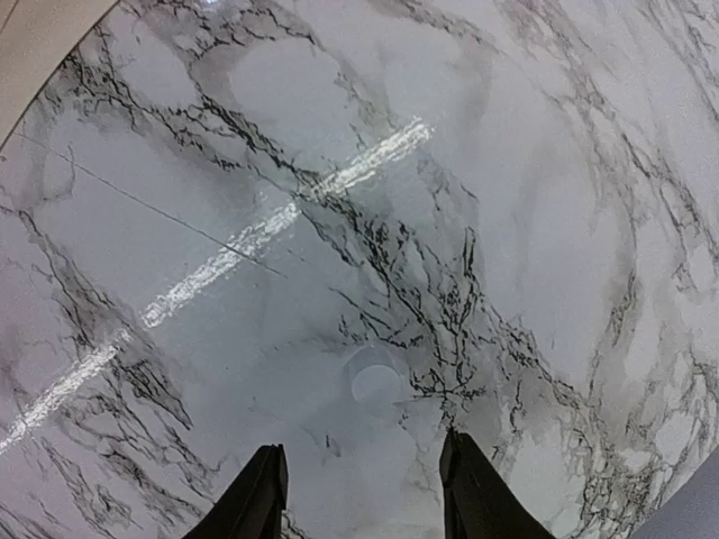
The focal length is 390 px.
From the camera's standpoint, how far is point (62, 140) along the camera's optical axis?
5.50 inches

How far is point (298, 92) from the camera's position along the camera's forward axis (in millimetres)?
148

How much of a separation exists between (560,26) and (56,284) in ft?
0.92

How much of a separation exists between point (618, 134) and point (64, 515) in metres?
0.39

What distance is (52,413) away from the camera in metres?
0.15

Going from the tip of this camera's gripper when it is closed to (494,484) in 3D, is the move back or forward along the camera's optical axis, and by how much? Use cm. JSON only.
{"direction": "back", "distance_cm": 2.3}

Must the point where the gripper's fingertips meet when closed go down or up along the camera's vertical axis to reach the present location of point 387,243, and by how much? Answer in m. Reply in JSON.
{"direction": "up", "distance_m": 0.062}

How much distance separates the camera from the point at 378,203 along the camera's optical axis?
0.512 feet

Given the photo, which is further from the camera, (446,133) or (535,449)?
(535,449)

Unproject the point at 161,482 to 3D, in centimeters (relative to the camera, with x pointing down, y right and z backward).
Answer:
(11.2, -9.8, -16.3)

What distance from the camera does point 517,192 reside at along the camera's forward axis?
0.16 m

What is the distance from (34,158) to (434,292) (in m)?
0.20

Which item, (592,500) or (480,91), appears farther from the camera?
(592,500)

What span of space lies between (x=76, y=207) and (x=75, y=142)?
0.03 m

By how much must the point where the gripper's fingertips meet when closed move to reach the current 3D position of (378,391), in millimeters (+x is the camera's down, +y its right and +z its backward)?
(3, 11, -73)

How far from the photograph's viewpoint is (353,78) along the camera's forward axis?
5.86 inches

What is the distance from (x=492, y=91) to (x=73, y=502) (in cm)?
31.9

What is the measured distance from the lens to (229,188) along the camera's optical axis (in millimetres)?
150

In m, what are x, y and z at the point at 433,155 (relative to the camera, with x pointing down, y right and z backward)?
(-0.047, 0.035, -0.156)

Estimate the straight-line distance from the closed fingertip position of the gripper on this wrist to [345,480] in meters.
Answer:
0.09

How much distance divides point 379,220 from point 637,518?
1.021 feet

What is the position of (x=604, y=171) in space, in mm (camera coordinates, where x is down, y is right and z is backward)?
(-49, 129, -163)

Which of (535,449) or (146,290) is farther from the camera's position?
(535,449)

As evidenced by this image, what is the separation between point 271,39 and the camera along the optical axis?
5.65 inches

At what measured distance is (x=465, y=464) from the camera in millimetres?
78
